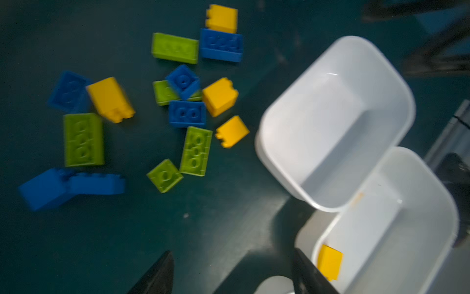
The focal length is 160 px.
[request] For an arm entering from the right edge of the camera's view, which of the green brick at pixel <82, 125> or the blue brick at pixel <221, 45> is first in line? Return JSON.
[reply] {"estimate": "the blue brick"}
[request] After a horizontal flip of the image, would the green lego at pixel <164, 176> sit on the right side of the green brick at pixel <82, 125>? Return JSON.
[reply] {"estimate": "no"}
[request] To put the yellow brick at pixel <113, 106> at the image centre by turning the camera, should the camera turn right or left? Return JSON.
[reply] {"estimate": "left"}
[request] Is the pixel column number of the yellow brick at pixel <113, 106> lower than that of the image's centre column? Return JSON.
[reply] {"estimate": "yes"}
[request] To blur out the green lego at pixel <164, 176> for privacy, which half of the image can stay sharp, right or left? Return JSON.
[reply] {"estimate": "right"}
